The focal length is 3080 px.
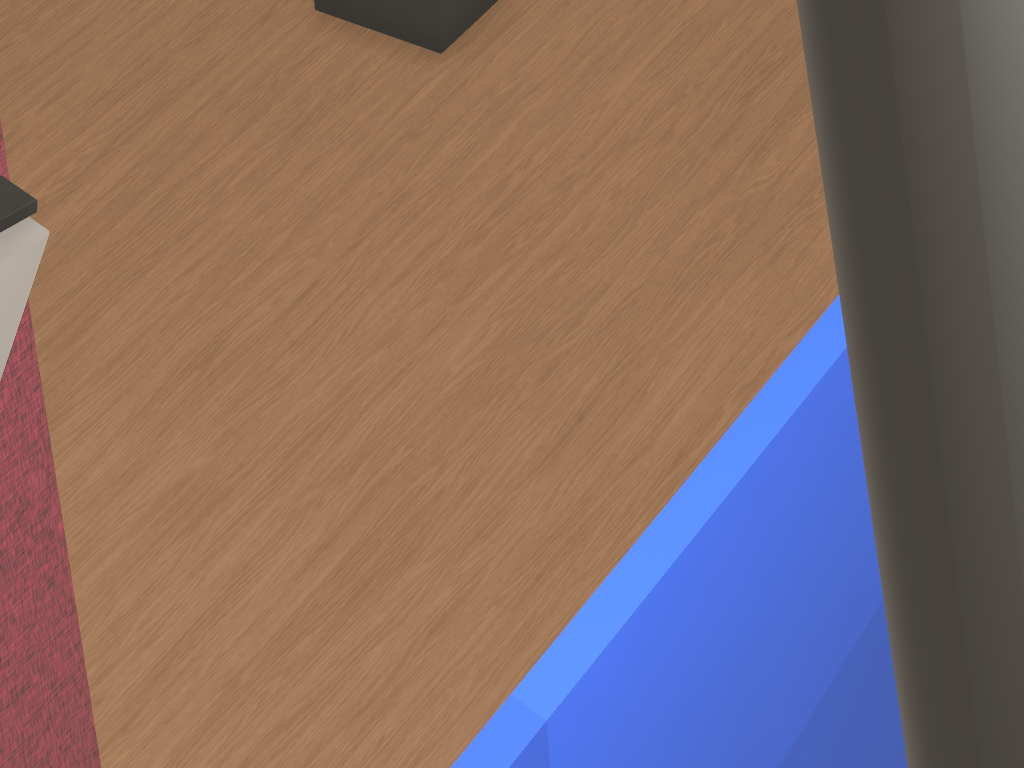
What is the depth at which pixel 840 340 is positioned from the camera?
4.634 ft

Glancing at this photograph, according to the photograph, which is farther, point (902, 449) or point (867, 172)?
point (902, 449)

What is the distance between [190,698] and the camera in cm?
266.0

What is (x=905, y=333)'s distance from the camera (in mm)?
779

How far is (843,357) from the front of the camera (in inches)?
55.52

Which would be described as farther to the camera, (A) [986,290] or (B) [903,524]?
(B) [903,524]

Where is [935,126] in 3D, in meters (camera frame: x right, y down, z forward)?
(0.101, -0.061, 0.733)

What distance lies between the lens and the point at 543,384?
295.9 centimetres

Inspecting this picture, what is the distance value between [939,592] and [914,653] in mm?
32

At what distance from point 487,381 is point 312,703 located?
44.2 centimetres

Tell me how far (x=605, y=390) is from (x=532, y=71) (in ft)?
1.726

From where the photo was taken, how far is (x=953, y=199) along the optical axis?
74.5cm

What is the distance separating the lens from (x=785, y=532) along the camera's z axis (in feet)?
4.673

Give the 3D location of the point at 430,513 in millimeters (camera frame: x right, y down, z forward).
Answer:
(-75, 119, 2828)

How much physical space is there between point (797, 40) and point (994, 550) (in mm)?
2605

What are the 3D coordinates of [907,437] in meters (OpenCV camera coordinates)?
(0.103, 0.014, 0.803)

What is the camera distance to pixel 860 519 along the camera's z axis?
1.520 metres

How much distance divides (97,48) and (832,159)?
2693 mm

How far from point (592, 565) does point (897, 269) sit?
2.017m

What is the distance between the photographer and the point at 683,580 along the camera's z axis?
4.347ft

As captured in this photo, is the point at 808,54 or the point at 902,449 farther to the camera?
the point at 902,449
